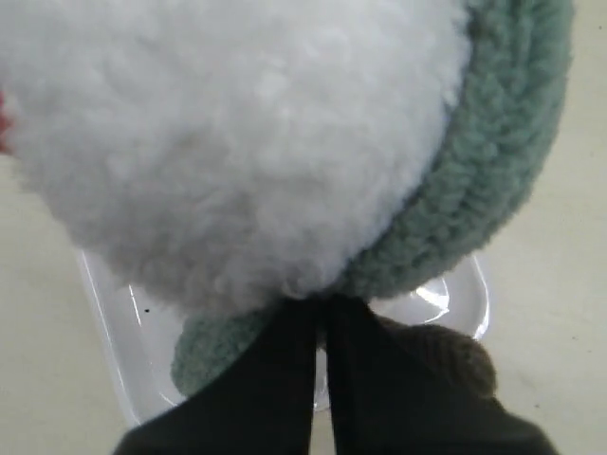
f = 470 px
(1) Camera-to-pixel 592,231 range? Roughly is fine.
Solution: 25 cm
(2) depth of pixel 132,383
Roughly is fine.
Solution: 24 cm
(3) how far away is pixel 168,407 from the camera in this shot
Roughly is fine.
Solution: 25 cm
(4) Based on this photo, what's the distance between pixel 592,231 and pixel 115,382? Roughly is fine.
Solution: 27 cm
(5) How far apart, point to point, are pixel 86,386 and pixel 549,286? Roughly is fine.
Solution: 25 cm
(6) how far away is pixel 50,261 from pixel 168,407
Roughly is fine.
Solution: 10 cm
(7) Pixel 50,261 is how far from the camera? Roughly is fine.
Solution: 25 cm
